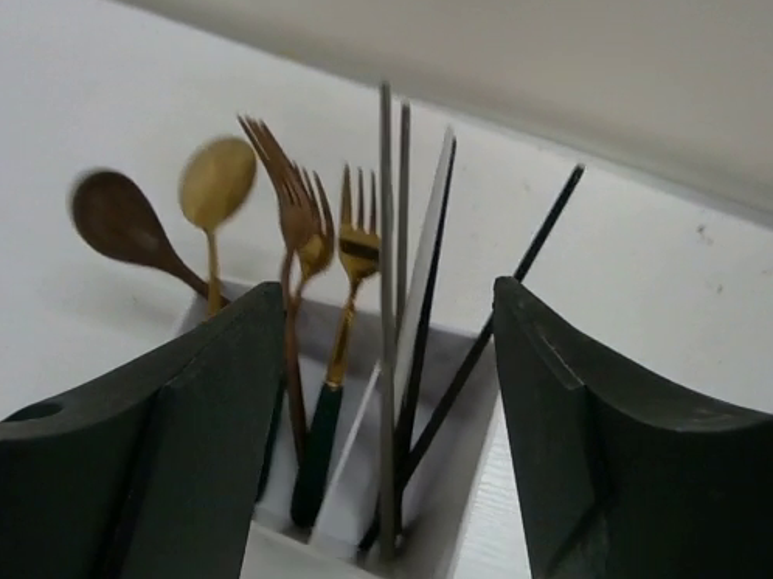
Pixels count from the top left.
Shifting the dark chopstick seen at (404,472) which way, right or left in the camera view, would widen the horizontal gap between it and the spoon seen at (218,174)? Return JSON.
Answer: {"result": "right"}
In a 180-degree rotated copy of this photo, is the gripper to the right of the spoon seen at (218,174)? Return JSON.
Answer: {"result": "no"}
